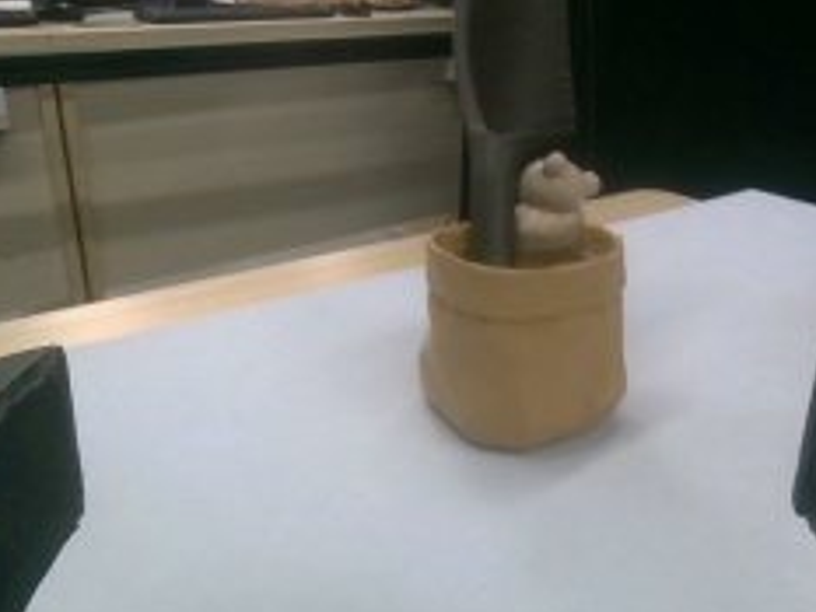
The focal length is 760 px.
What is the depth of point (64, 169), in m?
1.363
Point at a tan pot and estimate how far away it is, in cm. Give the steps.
Position in the image: (523, 351)
Edges: (429, 339), (621, 339)
Apparent span = 621 - 429 = 192 px
Actual span ≈ 7.5 cm
Depth = focal length * actual span / apparent span = 760 * 7.5 / 192 = 29.7 cm
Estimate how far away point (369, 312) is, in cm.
42.1
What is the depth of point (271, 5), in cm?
170.8
